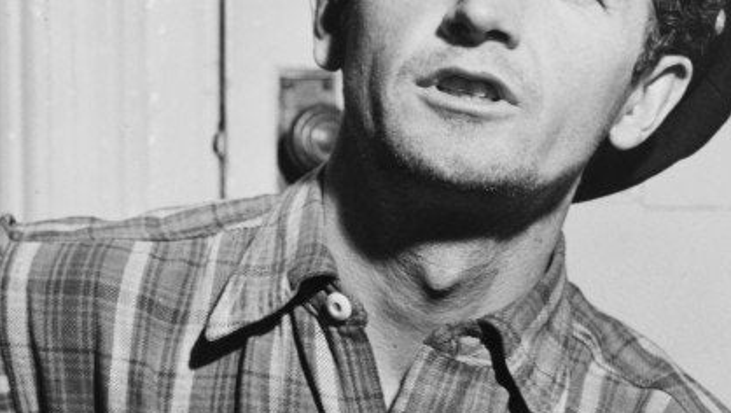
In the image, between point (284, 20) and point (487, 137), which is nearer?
point (487, 137)

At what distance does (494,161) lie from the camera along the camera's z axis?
88 cm

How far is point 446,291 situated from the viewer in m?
0.96

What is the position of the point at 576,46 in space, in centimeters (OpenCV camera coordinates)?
(14, -11, 92)

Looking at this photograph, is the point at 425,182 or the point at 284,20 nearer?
the point at 425,182

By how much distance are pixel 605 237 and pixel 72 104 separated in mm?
460

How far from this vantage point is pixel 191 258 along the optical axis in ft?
3.19

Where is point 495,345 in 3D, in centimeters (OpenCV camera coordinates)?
(9, 10, 95)

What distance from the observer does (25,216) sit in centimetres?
108

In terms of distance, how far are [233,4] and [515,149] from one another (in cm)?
33

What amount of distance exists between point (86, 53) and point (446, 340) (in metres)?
0.37

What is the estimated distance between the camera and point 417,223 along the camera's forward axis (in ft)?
3.08

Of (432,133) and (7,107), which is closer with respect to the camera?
(432,133)

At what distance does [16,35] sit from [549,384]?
0.49 meters

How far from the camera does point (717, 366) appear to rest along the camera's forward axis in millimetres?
1194

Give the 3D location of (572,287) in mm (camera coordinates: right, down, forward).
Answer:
(161, 63, 1069)

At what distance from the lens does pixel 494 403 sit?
94 centimetres

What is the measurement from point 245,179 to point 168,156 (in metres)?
0.07

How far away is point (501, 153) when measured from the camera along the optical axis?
2.88 feet

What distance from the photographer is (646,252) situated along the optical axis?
3.88ft

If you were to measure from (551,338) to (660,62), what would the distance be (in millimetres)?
224
